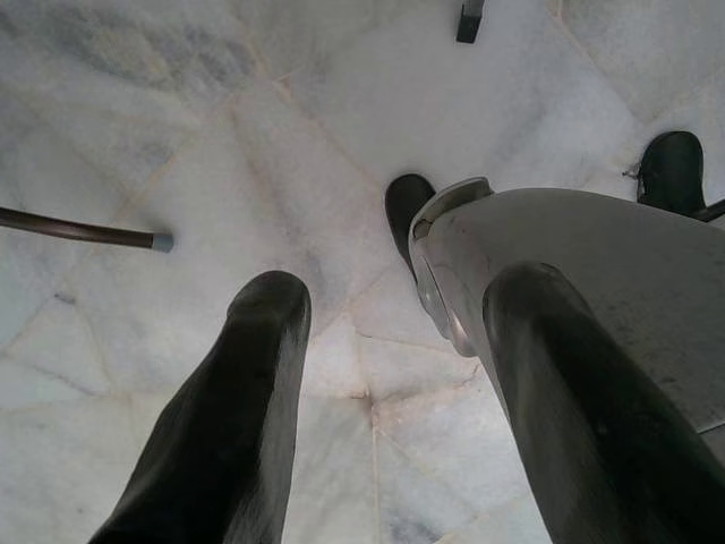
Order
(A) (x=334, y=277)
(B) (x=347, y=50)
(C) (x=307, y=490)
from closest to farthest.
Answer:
(B) (x=347, y=50)
(A) (x=334, y=277)
(C) (x=307, y=490)

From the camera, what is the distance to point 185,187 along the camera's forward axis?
0.586 metres

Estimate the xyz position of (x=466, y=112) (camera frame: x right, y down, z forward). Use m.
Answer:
(0.118, -0.200, 0.551)

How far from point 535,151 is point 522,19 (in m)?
0.150

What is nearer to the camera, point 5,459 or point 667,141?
point 667,141

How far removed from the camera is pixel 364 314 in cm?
61.8

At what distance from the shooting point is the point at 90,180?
23.20 inches

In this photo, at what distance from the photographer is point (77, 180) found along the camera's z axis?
1.936ft

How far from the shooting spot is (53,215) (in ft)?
1.981

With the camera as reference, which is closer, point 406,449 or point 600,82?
point 600,82

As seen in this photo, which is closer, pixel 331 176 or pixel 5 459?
pixel 331 176

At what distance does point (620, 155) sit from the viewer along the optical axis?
558mm

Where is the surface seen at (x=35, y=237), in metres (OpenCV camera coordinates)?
(-0.454, -0.055, 0.613)

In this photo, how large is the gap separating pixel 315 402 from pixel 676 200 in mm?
534

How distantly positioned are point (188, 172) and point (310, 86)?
0.190 m

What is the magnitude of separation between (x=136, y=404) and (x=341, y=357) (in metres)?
0.317

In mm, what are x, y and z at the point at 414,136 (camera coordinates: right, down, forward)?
(56, -173, 559)

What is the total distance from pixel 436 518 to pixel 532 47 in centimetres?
66.0

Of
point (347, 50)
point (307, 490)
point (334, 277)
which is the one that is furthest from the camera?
point (307, 490)

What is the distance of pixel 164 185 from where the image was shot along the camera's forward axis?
1.923 ft

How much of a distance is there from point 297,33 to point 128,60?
0.211 meters

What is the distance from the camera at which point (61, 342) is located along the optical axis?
65.0cm

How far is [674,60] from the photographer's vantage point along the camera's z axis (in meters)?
0.532
